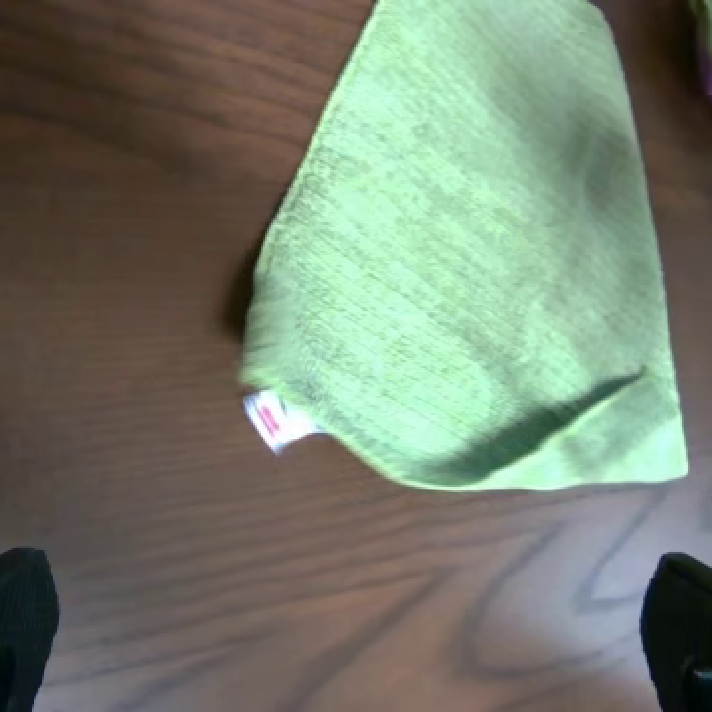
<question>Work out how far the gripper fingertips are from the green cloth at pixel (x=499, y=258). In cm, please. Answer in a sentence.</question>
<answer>The distance separating the green cloth at pixel (x=499, y=258) from the fingertips is 26.3 centimeters.</answer>
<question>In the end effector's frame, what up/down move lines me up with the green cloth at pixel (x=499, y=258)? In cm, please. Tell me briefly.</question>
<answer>Move 2.8 centimeters down.</answer>
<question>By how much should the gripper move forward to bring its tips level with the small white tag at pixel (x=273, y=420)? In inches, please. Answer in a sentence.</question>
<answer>To be level with the small white tag at pixel (x=273, y=420), the gripper must still advance 5.8 inches.</answer>
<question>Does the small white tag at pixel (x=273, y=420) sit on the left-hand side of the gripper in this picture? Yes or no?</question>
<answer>yes</answer>
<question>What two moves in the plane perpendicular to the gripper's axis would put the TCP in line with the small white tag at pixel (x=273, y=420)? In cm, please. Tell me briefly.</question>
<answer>The gripper should go 2.7 centimeters left and 6.3 centimeters down.</answer>
